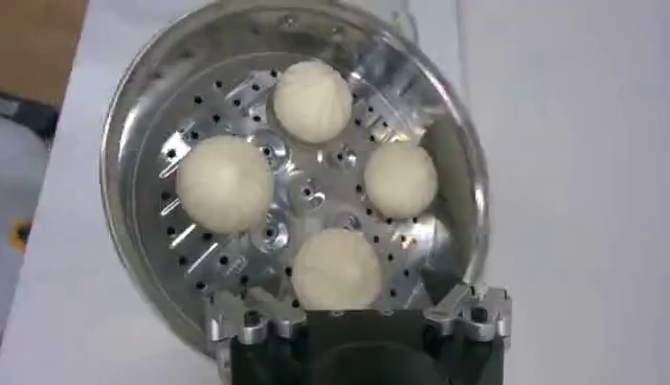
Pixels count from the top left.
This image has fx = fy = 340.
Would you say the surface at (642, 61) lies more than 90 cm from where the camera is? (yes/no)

No.

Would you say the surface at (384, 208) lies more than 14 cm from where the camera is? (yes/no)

Yes.

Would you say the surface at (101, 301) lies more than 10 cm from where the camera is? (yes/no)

Yes.

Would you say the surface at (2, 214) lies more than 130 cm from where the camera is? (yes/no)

No.

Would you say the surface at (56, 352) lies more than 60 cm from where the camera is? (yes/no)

No.

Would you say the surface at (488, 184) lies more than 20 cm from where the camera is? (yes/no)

Yes.

